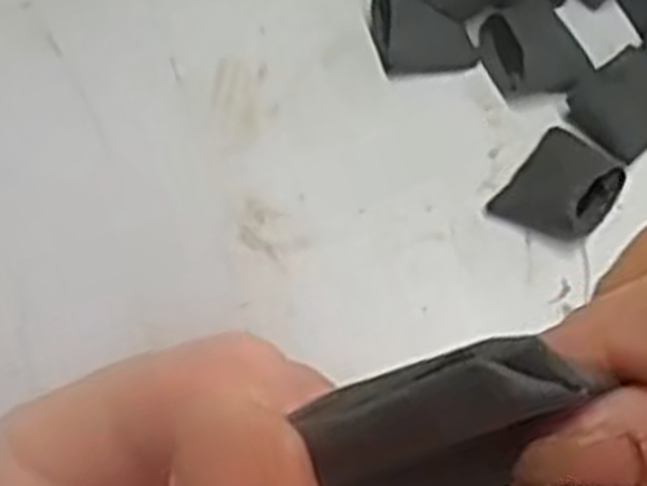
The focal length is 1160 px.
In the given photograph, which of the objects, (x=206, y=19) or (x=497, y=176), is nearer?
(x=497, y=176)

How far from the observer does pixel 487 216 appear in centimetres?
42.1

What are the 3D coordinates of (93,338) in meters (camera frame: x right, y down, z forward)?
(-0.080, 0.033, 0.416)

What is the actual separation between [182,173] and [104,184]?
0.030 meters

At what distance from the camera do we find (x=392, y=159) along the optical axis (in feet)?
1.442

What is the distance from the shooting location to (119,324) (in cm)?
41.8

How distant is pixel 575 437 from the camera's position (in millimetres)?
145

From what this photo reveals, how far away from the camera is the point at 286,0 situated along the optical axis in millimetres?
479

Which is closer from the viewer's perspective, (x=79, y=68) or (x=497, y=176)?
(x=497, y=176)

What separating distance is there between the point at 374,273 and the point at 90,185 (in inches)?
4.55

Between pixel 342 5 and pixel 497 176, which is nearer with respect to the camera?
pixel 497 176

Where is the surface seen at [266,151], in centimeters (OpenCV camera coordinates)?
(-2.2, -3.5, 44.5)

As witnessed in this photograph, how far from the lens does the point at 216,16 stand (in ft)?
1.561

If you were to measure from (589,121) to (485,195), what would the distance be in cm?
5.0

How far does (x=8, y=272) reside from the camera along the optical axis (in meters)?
0.430

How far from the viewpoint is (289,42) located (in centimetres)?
46.9

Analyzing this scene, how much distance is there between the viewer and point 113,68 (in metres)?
0.470

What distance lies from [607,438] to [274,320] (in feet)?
0.892

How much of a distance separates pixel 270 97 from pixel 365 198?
0.060 metres

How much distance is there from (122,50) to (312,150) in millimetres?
94

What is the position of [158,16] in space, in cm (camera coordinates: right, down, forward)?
(-6.8, -9.4, 47.9)
